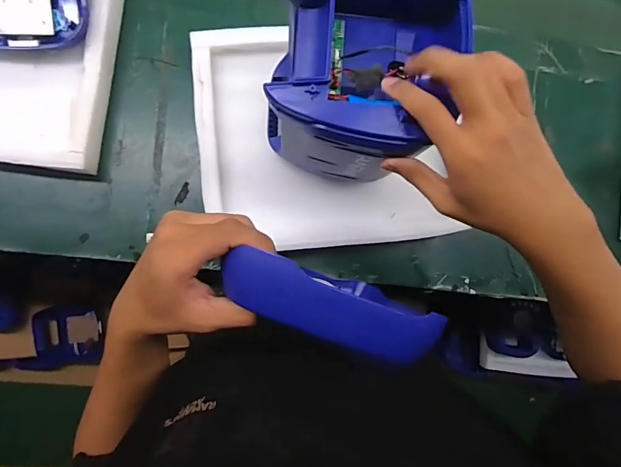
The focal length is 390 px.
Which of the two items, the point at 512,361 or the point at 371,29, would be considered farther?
the point at 512,361

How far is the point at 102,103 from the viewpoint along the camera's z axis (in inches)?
20.20

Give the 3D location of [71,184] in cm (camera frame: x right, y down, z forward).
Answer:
(-31.5, -6.5, 51.7)

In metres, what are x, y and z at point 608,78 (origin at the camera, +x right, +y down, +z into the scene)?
(0.470, -0.244, 0.618)

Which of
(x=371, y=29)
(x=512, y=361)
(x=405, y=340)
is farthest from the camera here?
(x=512, y=361)

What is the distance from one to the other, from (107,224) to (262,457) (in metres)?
0.396

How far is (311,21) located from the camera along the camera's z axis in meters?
0.350

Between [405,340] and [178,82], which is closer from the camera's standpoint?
[405,340]

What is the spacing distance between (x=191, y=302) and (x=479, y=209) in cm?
23.8

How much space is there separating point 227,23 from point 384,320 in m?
0.494

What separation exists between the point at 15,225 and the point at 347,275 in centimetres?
44.9

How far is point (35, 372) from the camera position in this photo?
1163 mm

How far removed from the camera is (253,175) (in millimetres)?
534

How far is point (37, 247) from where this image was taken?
0.514 metres

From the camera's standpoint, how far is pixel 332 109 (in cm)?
34.2

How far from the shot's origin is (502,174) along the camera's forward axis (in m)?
0.296

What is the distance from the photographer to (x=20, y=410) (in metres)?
1.184

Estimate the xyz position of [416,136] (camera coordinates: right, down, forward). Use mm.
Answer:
(90, -82, 333)

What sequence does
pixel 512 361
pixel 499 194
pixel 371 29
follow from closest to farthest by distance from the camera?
pixel 499 194
pixel 371 29
pixel 512 361

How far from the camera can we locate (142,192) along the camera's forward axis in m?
0.535

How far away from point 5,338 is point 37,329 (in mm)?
103

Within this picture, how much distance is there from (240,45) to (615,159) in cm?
58.8
